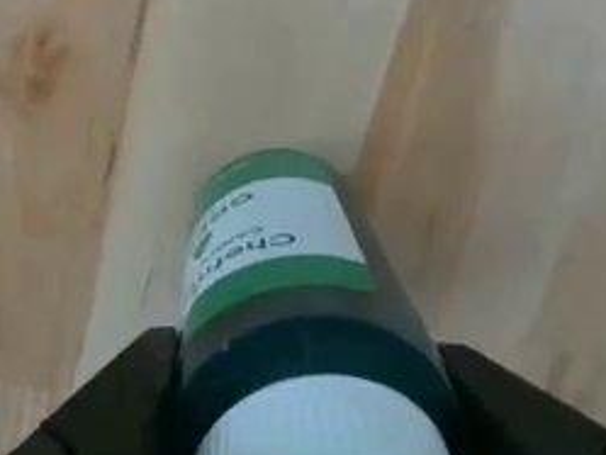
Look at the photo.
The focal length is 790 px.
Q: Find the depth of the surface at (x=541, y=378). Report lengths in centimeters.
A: Depth: 17.5 centimeters.
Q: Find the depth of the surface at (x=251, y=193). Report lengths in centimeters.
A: Depth: 13.0 centimeters.
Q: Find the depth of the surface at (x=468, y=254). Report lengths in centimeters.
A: Depth: 16.4 centimeters.
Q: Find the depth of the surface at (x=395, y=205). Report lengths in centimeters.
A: Depth: 16.0 centimeters.
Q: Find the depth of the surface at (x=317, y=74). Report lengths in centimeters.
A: Depth: 14.9 centimeters.
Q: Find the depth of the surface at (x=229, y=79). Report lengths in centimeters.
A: Depth: 14.8 centimeters.
